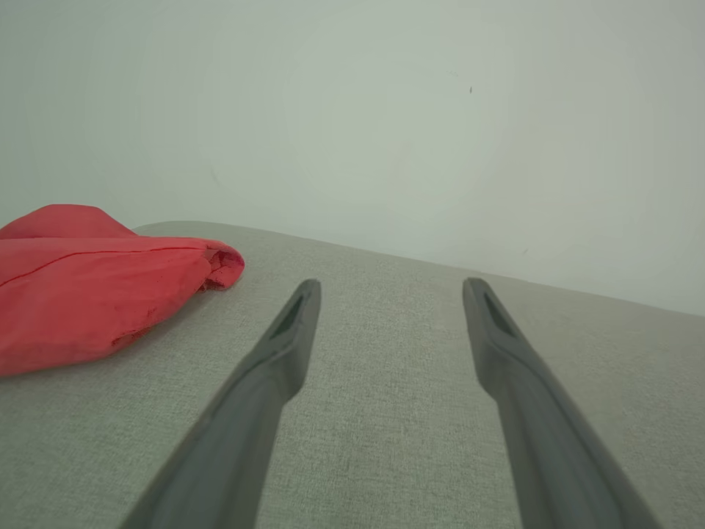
Give me the range from the camera to pixel (x=320, y=183).
A: 34cm
B: 66cm
C: 9cm
D: 17cm
=> B
Range to pixel (x=435, y=356)?
A: 59cm
B: 30cm
C: 15cm
=> B
depth of pixel (x=544, y=78)
A: 105cm
B: 55cm
=> B
How much larger is the depth of pixel (x=350, y=328) than that of pixel (x=18, y=317)?
A: 9cm
B: 13cm
C: 18cm
D: 6cm
=> A
Can you tell how far pixel (x=366, y=200) is from the camera?
A: 32cm
B: 66cm
=> B
need distance pixel (x=320, y=183) to pixel (x=366, y=200)
A: 6cm
B: 9cm
=> B
Tell me the distance from the viewpoint to pixel (x=623, y=49).
A: 77cm
B: 52cm
=> B
